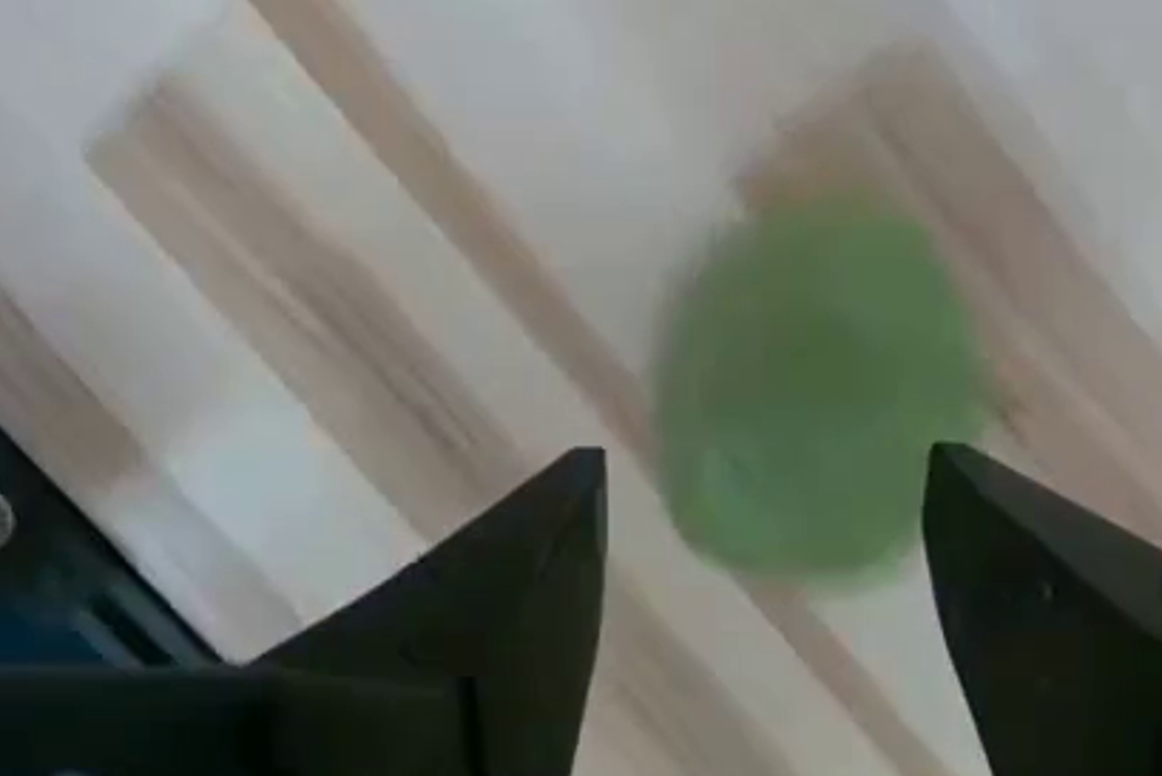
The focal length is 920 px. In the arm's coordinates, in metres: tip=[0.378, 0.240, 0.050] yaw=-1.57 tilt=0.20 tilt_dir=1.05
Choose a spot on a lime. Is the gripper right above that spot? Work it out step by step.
Lime: at (816, 393)
Spot straight below the gripper: (799, 357)
Error right in the image ~ 0.003 m
Error up in the image ~ -0.007 m
Image right, in the arm's axes = (cos(yaw), sin(yaw)) = (cos(-1.57), sin(-1.57)) = (0.001, -1.000)
Image up, in the arm's axes = (-sin(yaw), cos(yaw)) = (1.000, 0.001)
Move = error right * image right + error up * image up = 0.003 * (0.001, -1.000) + (-0.007) * (1.000, 0.001) = (-0.007, -0.003) m
Goal = tip + move = (0.378, 0.240) + (-0.007, -0.003) = (0.371, 0.237) m
Distance to move = sqrt((-0.007)**2 + (-0.003)**2) = 0.008 m
Lined up (within 0.02 m)? 0.008 < 0.02, so yes
